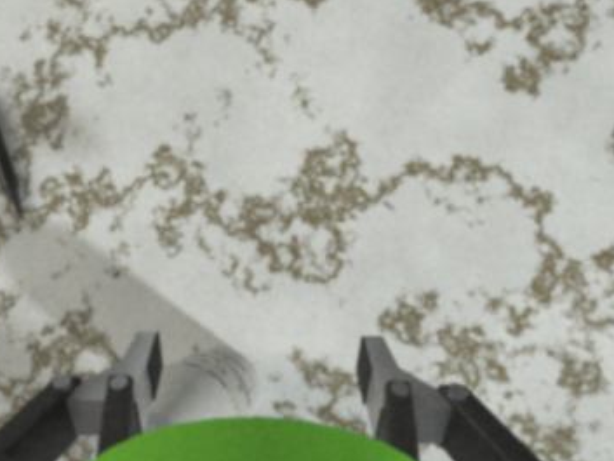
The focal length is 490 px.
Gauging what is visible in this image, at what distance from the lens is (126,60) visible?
33.1 centimetres

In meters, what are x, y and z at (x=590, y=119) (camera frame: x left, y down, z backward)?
(-0.168, -0.066, -0.314)

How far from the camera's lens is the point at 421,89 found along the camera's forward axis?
0.321 metres

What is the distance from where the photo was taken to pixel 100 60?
332mm

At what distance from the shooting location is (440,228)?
1.010 ft

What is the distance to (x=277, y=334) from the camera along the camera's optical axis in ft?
0.990

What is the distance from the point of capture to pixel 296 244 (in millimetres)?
309

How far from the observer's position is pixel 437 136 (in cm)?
31.6

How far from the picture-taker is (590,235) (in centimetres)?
30.5

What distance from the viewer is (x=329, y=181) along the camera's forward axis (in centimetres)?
31.4
